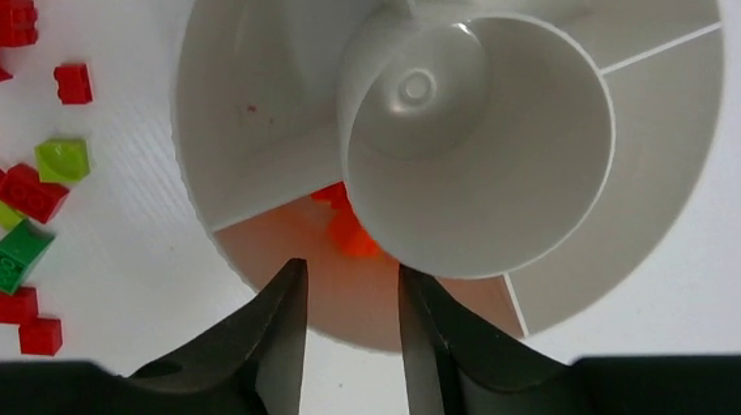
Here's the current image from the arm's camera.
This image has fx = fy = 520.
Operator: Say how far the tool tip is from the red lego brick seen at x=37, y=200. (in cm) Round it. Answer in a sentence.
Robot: The straight-line distance between the gripper tips and the red lego brick seen at x=37, y=200 is 16 cm.
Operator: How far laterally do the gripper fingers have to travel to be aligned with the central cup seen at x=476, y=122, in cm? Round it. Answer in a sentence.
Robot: Taken left-right from the claw, the central cup seen at x=476, y=122 is located 5 cm to the right.
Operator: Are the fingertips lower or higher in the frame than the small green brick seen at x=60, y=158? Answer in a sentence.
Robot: In the frame, the fingertips appear lower than the small green brick seen at x=60, y=158.
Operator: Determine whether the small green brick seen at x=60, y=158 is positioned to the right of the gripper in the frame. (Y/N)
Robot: N
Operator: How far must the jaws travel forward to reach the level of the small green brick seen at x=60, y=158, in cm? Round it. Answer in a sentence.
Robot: The gripper's remaining advance to be level with the small green brick seen at x=60, y=158 is 7 cm.
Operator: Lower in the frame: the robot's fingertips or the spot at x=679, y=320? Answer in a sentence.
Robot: The spot at x=679, y=320 is lower in the frame.
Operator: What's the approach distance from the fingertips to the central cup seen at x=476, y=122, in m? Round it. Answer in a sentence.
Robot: The gripper's remaining advance to be level with the central cup seen at x=476, y=122 is 0.07 m.
